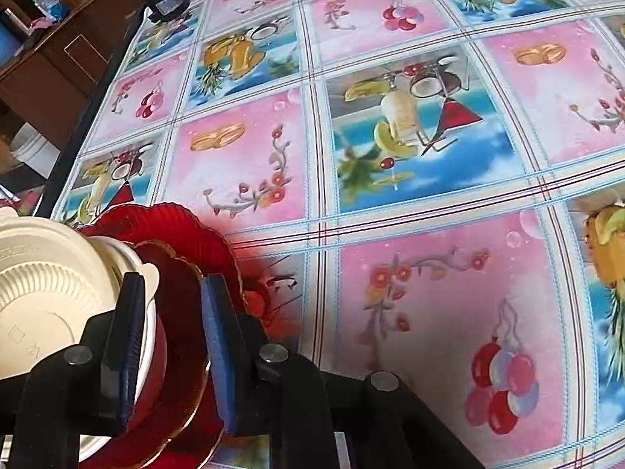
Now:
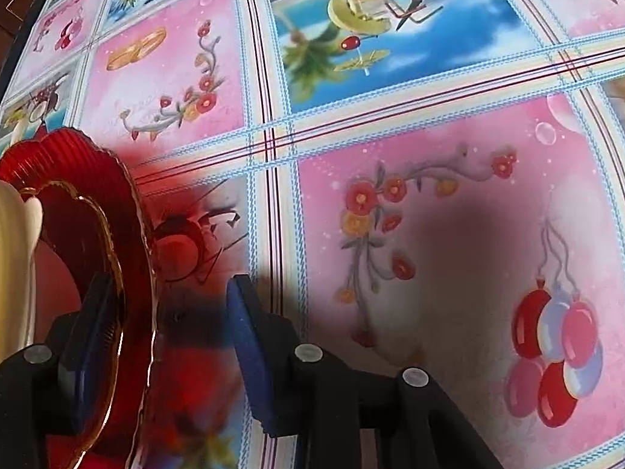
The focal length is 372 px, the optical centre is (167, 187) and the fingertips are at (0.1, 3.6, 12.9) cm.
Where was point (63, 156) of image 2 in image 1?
[168, 225]
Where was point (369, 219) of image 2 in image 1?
[384, 291]
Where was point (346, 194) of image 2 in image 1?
[371, 273]
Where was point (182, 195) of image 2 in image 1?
[254, 263]
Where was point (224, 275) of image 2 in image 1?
[282, 321]
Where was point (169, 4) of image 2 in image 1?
[248, 101]
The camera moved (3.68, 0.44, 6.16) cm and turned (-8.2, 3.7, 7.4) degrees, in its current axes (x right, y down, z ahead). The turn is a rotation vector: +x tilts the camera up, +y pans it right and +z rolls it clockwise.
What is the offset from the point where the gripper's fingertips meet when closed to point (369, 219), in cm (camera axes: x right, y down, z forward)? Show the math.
Same point in image 1: (384, 291)
Lens distortion: too large to triangulate
Depth ≈ 11.5 cm
Right of the camera ≈ 7.0 cm
Down from the camera ≈ 1.1 cm
From the fingertips = (right, down, depth) - fingertips = (7.0, 1.1, 11.5) - (0.1, 3.6, 12.9) = (6.9, -2.5, -1.4) cm
Between the fingers? no
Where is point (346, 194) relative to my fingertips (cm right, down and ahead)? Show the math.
Same point in image 1: (371, 273)
Lens distortion: too large to triangulate
Depth ≈ 12.4 cm
Right of the camera ≈ 6.5 cm
Down from the camera ≈ 0.2 cm
From the fingertips = (right, down, depth) - fingertips = (6.5, 0.2, 12.4) - (0.1, 3.6, 12.9) = (6.4, -3.4, -0.5) cm
Between the fingers? no
